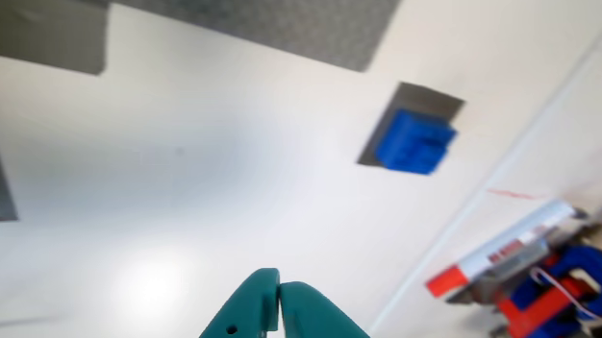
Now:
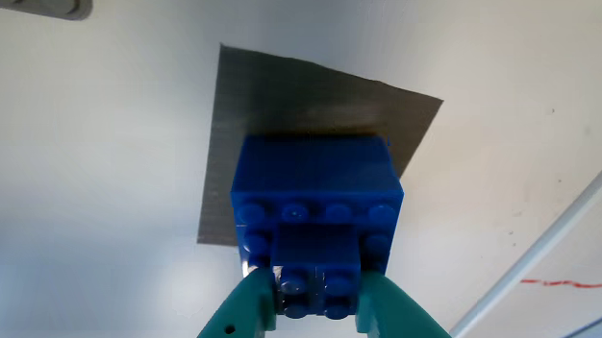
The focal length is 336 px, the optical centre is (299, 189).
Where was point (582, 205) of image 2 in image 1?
[513, 147]
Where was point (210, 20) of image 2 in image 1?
[393, 69]
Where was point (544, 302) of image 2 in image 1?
[495, 206]
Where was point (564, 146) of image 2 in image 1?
[506, 118]
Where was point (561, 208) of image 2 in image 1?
[504, 149]
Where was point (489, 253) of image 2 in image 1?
[472, 174]
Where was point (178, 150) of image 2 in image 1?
[361, 118]
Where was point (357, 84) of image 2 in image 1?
[435, 92]
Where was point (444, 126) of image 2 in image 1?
[462, 109]
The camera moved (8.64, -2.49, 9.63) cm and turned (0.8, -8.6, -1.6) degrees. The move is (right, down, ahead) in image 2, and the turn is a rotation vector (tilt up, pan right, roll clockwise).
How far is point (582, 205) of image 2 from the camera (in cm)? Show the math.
In image 1: (513, 147)
Lens distortion: small
With the camera's turn undone = (513, 147) rotated by (-0.8, 8.6, 1.6) degrees = (593, 154)
Disparity in y = 154 - 205 = -51 px
Pixels from centre = 154 - 189 = -35 px
Depth = (focal length · move down - pixels from centre · move ahead) / disparity = (336 · (-2.49) - (-35) · 9.63) / (-51) = (-836.64 - (-337.05)) / (-51) = -499.59 / (-51) = 9.8 cm
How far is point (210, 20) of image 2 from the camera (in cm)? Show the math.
In image 1: (393, 69)
Lens distortion: small
With the camera's turn undone = (393, 69) rotated by (-0.8, 8.6, 1.6) degrees = (453, 71)
Disparity in x = 453 - 210 = 243 px
Pixels from centre = 453 - 299 = 154 px
Depth = (focal length · move right - pixels from centre · move ahead) / disparity = (336 · 8.64 - 154 · 9.63) / 243 = (2903.04 - 1483.02) / 243 = 1420.02 / 243 = 5.8 cm
